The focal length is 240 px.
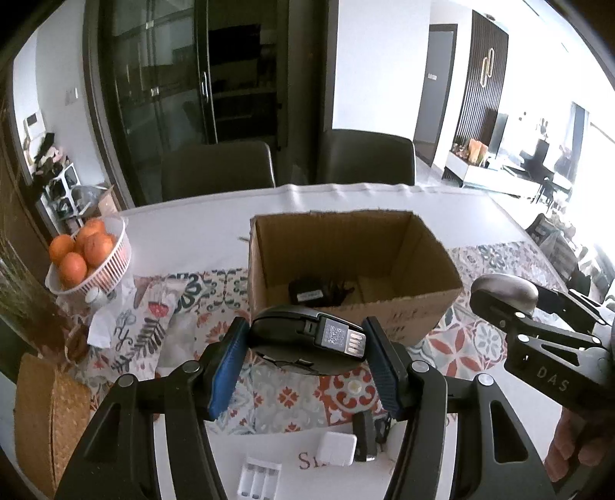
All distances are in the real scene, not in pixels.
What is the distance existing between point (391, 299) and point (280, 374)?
0.217 m

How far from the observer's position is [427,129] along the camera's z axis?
9.032 feet

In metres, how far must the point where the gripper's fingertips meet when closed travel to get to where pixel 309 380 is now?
0.209

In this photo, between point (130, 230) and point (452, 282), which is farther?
point (130, 230)

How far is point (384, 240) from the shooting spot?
0.341 metres

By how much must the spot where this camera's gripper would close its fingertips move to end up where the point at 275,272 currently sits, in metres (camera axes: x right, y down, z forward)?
(-0.045, -0.018, 0.232)

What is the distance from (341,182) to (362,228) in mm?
554

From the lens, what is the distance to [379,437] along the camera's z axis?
22.3 cm

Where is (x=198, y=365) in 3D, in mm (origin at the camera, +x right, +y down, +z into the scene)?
(-37, 37, 71)

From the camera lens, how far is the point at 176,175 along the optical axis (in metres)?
0.616

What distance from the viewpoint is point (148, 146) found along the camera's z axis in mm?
1211

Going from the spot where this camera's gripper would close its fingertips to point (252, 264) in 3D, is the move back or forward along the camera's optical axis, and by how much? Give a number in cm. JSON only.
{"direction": "forward", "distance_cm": 10.9}

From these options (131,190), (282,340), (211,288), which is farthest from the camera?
(131,190)

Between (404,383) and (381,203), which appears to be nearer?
(404,383)

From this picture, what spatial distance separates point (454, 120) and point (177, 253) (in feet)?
9.791

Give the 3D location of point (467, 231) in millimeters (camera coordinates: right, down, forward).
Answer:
(445, -82, 535)

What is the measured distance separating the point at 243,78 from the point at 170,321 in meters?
1.536

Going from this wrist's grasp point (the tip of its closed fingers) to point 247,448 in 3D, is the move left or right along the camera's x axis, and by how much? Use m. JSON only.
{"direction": "left", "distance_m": 0.073}

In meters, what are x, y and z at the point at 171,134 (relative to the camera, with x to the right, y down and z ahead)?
(-0.870, -0.829, 1.201)

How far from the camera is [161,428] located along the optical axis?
0.223m

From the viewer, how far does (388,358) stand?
77mm

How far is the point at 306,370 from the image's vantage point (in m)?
0.112

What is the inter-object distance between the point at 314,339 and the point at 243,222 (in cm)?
48.0

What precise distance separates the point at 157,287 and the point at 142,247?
0.225 metres

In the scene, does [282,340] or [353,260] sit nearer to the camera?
[282,340]

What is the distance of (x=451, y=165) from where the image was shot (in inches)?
86.48

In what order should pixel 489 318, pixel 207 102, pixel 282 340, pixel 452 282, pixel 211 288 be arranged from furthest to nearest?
pixel 207 102 → pixel 211 288 → pixel 452 282 → pixel 489 318 → pixel 282 340
